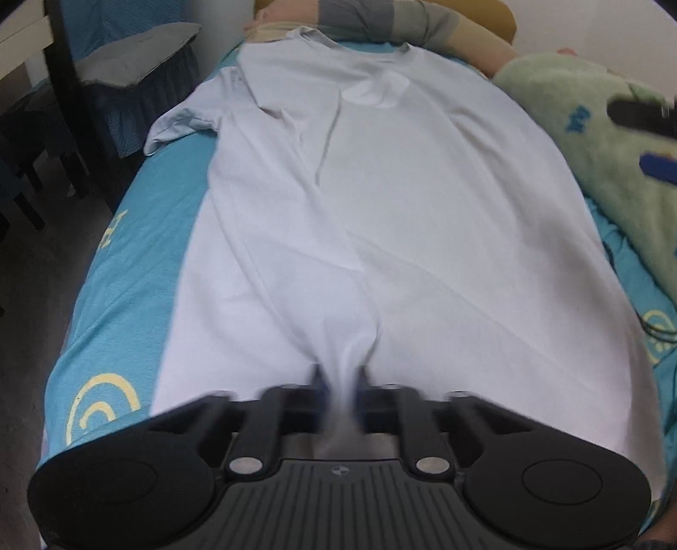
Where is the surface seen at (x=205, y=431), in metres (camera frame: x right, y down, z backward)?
(-0.033, 0.039, -0.068)

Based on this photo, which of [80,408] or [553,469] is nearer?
[553,469]

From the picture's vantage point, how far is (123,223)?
27.0 centimetres

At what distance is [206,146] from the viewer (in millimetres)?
339

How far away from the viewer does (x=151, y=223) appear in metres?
0.27

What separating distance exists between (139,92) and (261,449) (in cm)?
86.5

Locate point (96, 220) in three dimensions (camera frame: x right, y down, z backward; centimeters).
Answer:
(-76.0, -18.1, -78.6)

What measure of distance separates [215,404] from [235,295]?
11.7cm

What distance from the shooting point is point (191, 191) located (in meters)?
0.29

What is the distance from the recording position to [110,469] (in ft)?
0.15

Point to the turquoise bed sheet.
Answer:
(136, 263)

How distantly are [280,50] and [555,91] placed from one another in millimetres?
441

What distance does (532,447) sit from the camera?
0.06m

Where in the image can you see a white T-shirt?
(402, 203)

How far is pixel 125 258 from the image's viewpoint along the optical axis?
0.24 m

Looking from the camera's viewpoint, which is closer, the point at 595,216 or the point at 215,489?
the point at 215,489

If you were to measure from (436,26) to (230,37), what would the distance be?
2.461 feet

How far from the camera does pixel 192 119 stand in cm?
35.6

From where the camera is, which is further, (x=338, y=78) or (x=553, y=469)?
(x=338, y=78)
